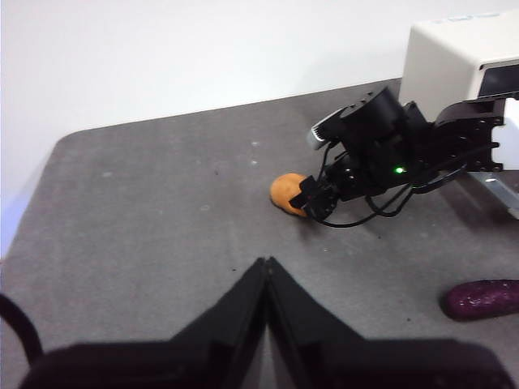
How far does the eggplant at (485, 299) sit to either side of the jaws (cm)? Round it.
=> Right 24 cm
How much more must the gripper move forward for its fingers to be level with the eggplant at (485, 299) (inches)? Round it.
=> 9 in
